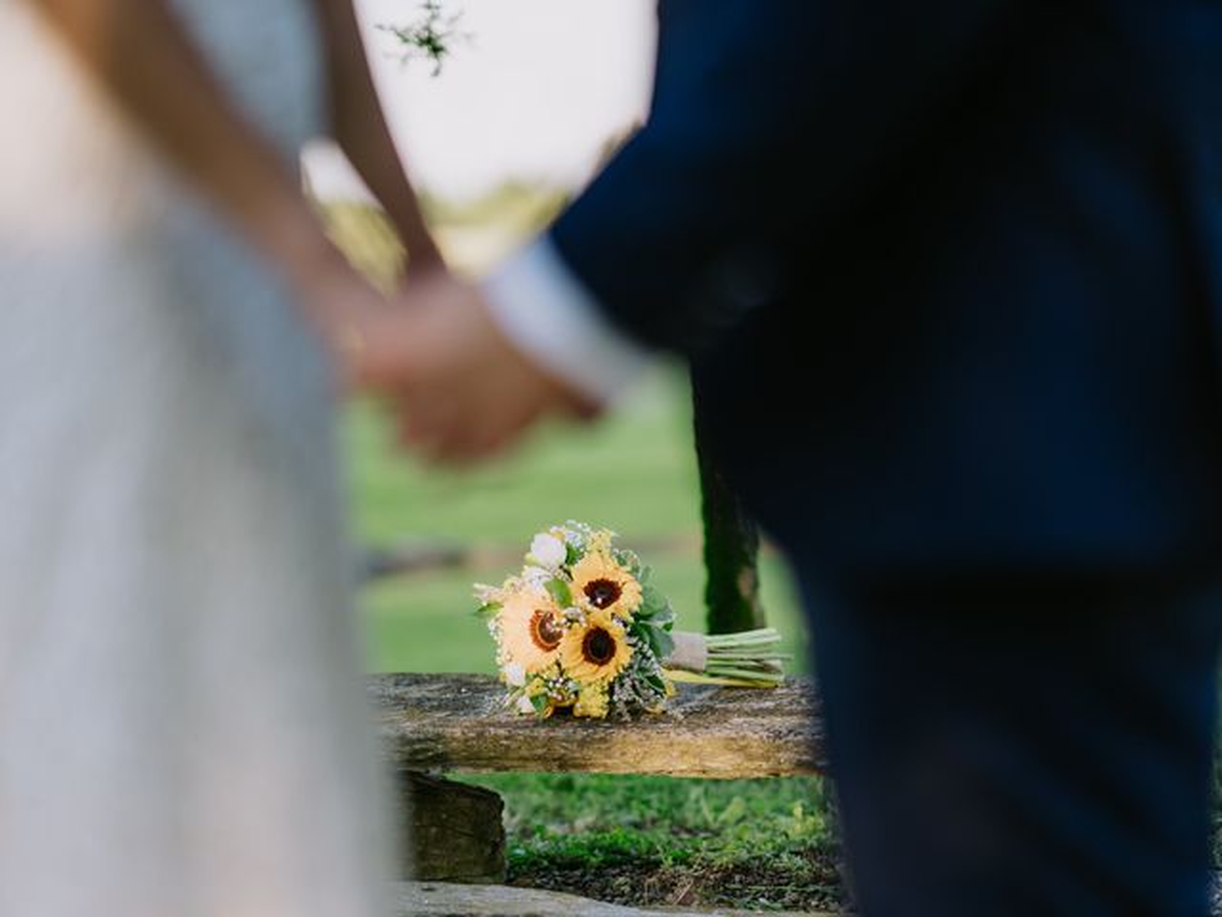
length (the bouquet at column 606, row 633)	1 foot
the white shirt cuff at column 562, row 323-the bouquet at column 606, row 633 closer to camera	the white shirt cuff
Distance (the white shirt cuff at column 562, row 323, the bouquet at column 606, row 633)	5 feet
